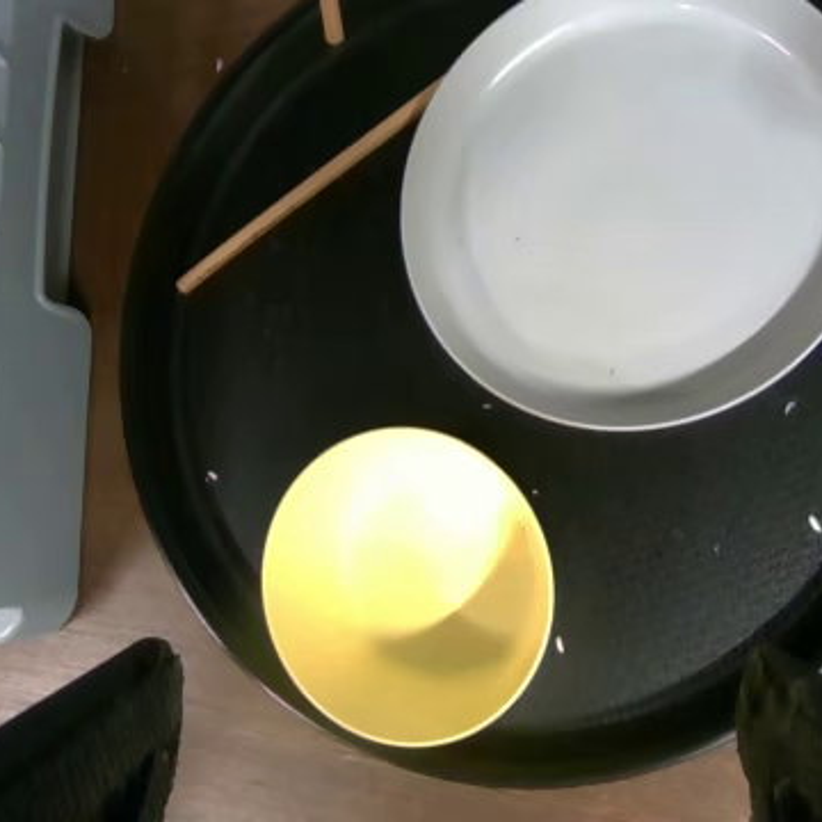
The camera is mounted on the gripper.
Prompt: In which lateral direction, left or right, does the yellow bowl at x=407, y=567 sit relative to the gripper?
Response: left

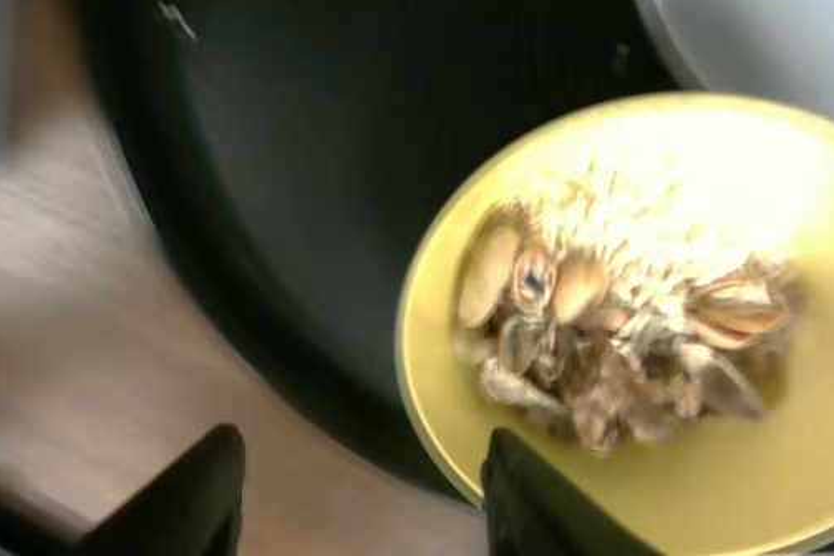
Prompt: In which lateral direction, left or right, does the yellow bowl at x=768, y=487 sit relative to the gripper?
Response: right

